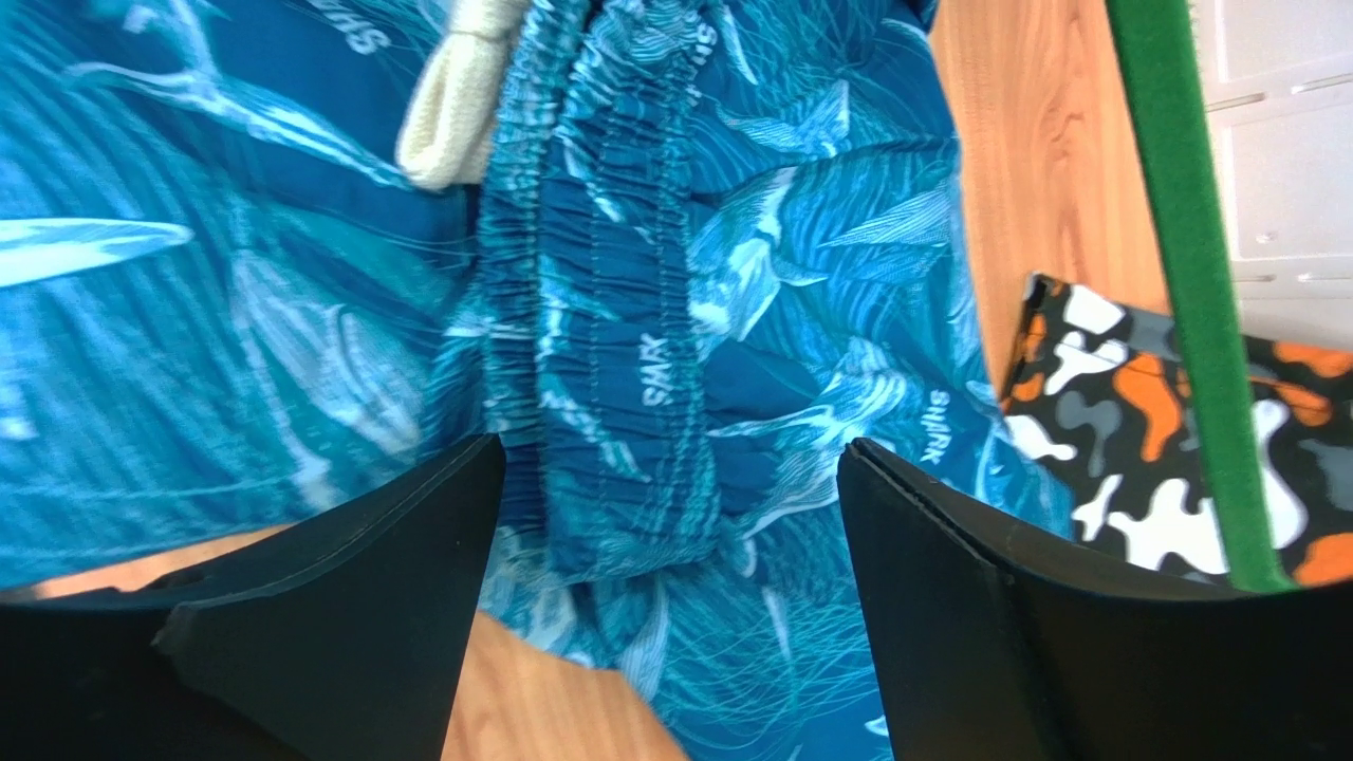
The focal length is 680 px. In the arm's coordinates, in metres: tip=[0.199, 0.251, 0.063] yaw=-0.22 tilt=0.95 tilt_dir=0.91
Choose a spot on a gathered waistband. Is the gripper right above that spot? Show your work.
Gathered waistband: at (612, 349)
Spot straight below the gripper: (665, 456)
Error right in the picture ≈ -0.010 m
Error up in the picture ≈ 0.023 m
Picture right, in the arm's axes = (cos(yaw), sin(yaw)) = (cos(-0.22), sin(-0.22)) = (0.976, -0.218)
Picture up, in the arm's axes = (-sin(yaw), cos(yaw)) = (0.218, 0.976)
Move = error right × picture right + error up × picture up = -0.010 × (0.976, -0.218) + 0.023 × (0.218, 0.976) = (-0.005, 0.025) m
Target = tip + move = (0.199, 0.251) + (-0.005, 0.025) = (0.194, 0.276) m
Distance to move = √((-0.005)² + 0.025²) = 0.025 m
Lined up (within 0.02 m)? 0.025 ≥ 0.02, so no
